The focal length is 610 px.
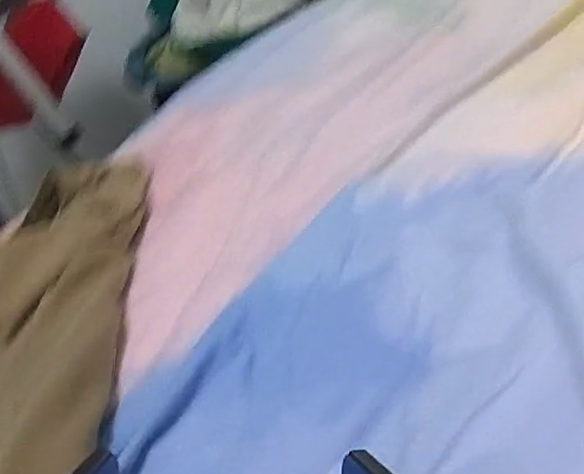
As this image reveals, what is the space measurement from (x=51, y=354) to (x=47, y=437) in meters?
0.079

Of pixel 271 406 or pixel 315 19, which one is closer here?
pixel 271 406

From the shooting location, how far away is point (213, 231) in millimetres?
408

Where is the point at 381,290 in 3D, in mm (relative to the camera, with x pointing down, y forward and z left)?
(25, 292, -44)

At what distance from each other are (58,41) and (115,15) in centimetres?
39.1

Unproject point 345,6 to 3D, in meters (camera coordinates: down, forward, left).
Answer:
(-0.254, 0.628, -0.062)

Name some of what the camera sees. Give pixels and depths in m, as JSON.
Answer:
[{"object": "bed", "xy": [503, 206], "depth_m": 0.302}]

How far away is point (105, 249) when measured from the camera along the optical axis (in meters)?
0.428

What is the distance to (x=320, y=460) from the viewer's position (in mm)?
226

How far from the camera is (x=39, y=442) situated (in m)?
0.282

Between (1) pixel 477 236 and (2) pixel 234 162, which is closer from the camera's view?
(1) pixel 477 236

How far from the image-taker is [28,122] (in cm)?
134.4

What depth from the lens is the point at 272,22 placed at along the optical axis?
3.826 ft

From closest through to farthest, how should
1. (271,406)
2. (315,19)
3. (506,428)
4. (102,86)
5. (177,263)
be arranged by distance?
(506,428)
(271,406)
(177,263)
(315,19)
(102,86)

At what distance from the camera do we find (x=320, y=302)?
303mm

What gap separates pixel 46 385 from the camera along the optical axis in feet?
1.038

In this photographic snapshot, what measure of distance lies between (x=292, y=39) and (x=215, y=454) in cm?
47.5

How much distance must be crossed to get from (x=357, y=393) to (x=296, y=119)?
0.282 metres
